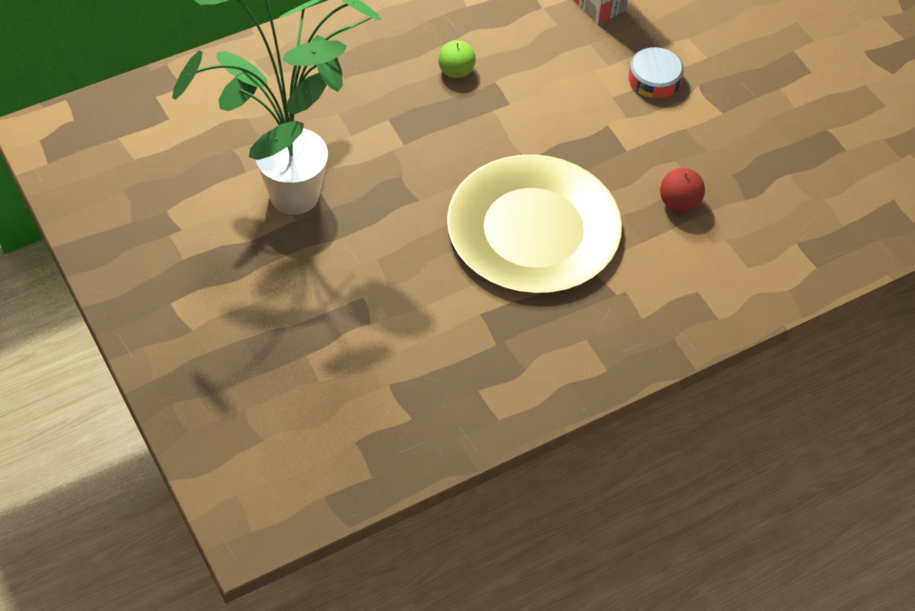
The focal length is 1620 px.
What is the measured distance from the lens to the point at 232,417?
2.210 m

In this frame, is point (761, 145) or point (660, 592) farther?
point (660, 592)

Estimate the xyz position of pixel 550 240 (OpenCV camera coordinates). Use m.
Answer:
(0.138, -0.096, 2.396)

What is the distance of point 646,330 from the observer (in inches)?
91.14

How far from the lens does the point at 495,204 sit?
243.2cm

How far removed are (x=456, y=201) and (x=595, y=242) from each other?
21.5cm

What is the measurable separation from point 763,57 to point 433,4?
1.789 ft

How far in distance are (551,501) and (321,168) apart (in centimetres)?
86.5

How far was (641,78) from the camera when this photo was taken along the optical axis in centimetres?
254.8

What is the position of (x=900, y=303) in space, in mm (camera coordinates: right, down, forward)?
(869, -4, 3181)

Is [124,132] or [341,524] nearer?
[341,524]

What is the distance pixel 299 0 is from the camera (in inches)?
120.20

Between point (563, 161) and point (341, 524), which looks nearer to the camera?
point (341, 524)

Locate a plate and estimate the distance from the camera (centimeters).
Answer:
[535, 223], 241.4 centimeters

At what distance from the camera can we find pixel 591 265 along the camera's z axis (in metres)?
2.360

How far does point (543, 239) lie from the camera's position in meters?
2.398

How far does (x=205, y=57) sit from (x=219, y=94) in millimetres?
84

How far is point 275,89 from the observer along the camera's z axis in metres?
2.556
